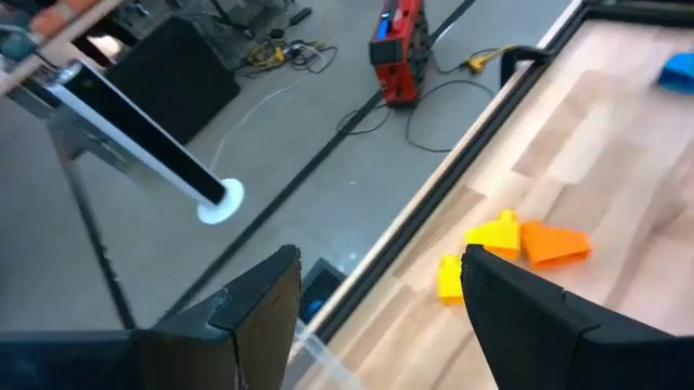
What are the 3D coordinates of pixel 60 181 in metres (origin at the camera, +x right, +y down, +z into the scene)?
(-2.369, -0.138, 2.837)

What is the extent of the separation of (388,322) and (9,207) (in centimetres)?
382.1

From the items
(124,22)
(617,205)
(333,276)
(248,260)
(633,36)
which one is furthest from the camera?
(124,22)

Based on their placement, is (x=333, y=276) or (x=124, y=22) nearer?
(x=333, y=276)

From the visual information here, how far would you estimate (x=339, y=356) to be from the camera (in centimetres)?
46.0

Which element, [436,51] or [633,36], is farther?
[436,51]

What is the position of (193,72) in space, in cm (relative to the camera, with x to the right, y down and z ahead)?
(-101.4, -81.9, 226.1)

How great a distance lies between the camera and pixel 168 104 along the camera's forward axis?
2.251 m

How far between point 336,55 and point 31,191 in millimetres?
2807

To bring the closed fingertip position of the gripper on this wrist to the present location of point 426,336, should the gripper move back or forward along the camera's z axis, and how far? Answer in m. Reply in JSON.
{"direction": "forward", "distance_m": 0.324}

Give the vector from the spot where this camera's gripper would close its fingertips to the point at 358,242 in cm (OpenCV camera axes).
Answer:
(2.6, 17.2, 142.6)

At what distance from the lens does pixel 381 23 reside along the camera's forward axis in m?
1.618

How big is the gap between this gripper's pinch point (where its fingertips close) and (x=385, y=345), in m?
0.378

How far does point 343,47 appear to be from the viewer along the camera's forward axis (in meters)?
2.363

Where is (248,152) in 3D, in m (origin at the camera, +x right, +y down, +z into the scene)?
(-0.620, -0.283, 2.152)

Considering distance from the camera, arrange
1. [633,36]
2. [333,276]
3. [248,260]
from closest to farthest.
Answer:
[633,36] → [333,276] → [248,260]

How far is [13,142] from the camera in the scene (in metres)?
3.662

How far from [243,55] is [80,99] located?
5.327 feet

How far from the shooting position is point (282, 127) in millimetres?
2158

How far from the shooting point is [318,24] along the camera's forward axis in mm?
2637

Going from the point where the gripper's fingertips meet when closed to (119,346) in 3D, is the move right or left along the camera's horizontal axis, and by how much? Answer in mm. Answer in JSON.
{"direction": "left", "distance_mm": 33}

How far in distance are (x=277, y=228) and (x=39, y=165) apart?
2859mm

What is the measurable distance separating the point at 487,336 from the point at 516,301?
1.8cm

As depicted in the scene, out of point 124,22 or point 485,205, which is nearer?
point 485,205

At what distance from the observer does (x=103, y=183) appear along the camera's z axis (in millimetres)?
2574

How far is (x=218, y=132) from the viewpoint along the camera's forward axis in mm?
2380
